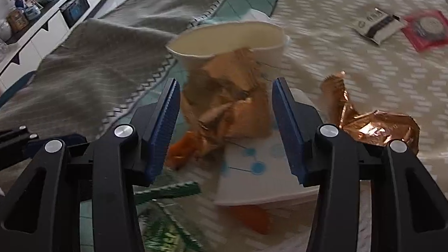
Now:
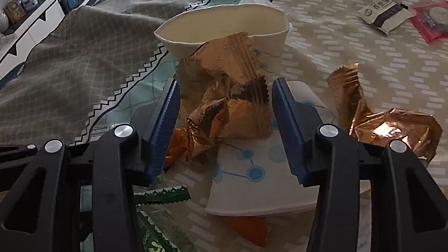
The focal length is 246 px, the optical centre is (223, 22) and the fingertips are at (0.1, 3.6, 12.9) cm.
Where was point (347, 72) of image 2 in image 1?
[335, 79]
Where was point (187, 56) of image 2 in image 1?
[196, 67]
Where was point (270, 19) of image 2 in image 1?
[270, 35]
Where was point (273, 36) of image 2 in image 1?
[272, 49]
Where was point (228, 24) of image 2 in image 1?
[232, 39]
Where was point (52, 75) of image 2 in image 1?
[65, 85]
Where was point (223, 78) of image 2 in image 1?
[229, 86]
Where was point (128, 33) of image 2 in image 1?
[137, 45]
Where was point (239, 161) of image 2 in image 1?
[244, 158]
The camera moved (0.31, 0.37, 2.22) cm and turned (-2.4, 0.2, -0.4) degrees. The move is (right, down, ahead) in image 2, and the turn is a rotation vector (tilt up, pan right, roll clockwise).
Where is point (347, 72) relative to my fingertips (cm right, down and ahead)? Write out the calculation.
Match in image 1: (335, 79)
Lens distortion: too large to triangulate
Depth by eye: about 11.1 cm
Right of the camera: about 6.2 cm
Down from the camera: about 2.5 cm
Offset = (right, down, depth) - fingertips = (6.2, 2.5, 11.1) - (0.1, 3.6, 12.9) = (6.1, -1.1, -1.8) cm
Is that point where the fingertips would close? no
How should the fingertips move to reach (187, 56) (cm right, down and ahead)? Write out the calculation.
Match in image 1: (196, 67)
Lens distortion: small
Without the rotation = (196, 67) rotated by (2.4, -0.2, 0.4) degrees = (195, 56)
Disparity in x = 195 - 187 = 8 px, too small to triangulate
Depth by eye: about 16.0 cm
Right of the camera = (x - centre x) * depth / focal length = (187 - 223) * 16.0 / 246 = -2.3 cm
Down from the camera = (y - centre y) * depth / focal length = (56 - 22) * 16.0 / 246 = 2.2 cm
Offset = (right, down, depth) - fingertips = (-2.3, 2.2, 16.0) - (0.1, 3.6, 12.9) = (-2.4, -1.4, 3.1) cm
Is that point where the fingertips would close? no
